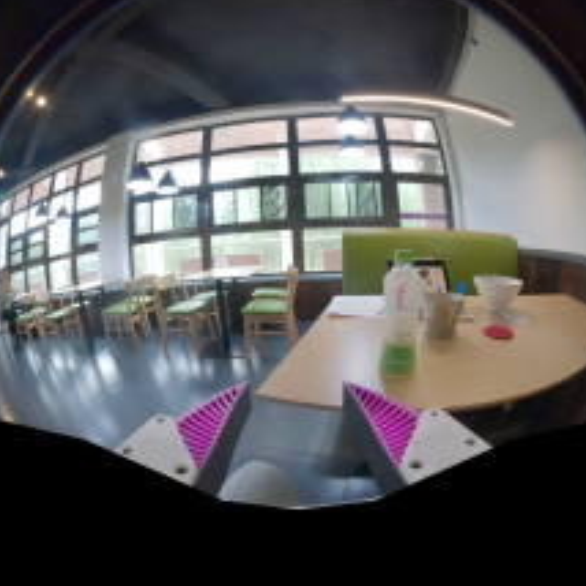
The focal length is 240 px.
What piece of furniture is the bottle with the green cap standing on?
A wooden table
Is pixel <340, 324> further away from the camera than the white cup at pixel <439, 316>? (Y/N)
Y
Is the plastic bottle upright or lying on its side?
Upright
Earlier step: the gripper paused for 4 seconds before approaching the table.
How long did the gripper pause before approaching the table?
The gripper paused for 4 seconds.
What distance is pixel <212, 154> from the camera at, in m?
about 3.03 m
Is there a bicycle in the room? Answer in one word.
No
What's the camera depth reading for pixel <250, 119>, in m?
about 2.90 m
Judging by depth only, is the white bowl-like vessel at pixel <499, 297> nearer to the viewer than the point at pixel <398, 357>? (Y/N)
N
